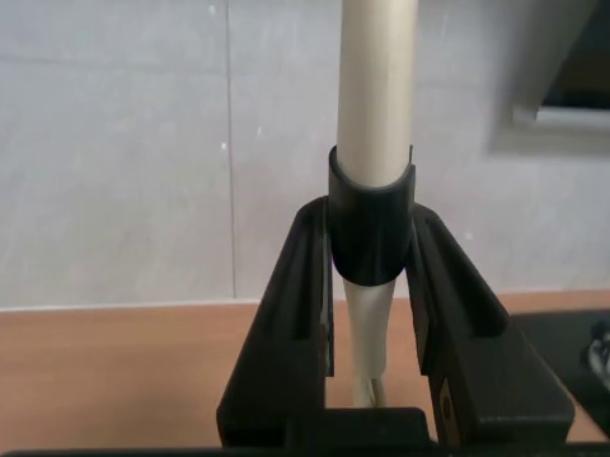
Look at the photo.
From the lens, the spot at pixel column 34, row 438 is about 492 millimetres away.
Weighing the spot at pixel column 197, row 386 against the spot at pixel column 263, row 255 for camera distance, the nearer is the spot at pixel column 197, row 386.
Measured in 3D, the distance from the spot at pixel column 431, row 61 to the spot at pixel column 594, row 135 is 361 millimetres.
The real-world distance between the spot at pixel column 237, row 125 and the spot at pixel column 609, row 95 is approximately 564 millimetres.
